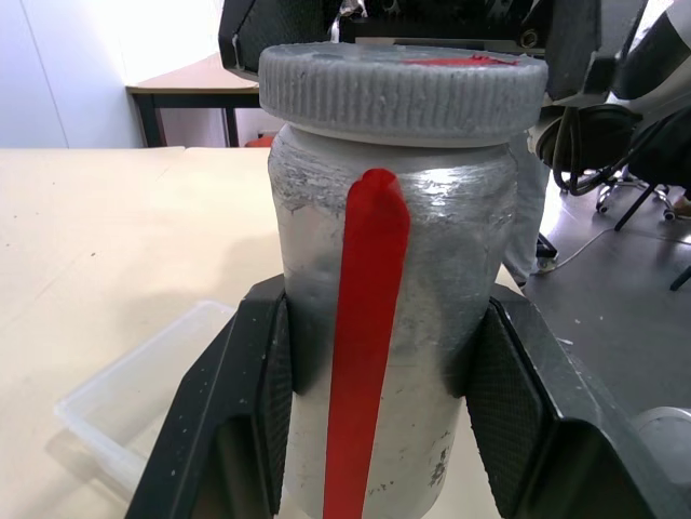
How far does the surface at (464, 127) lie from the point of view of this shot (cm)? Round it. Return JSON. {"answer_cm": 6}
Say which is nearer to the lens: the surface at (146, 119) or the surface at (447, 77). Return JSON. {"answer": "surface at (447, 77)"}
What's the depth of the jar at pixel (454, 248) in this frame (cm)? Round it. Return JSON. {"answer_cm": 7}
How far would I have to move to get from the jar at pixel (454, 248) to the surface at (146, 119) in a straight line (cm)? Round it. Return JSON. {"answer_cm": 128}
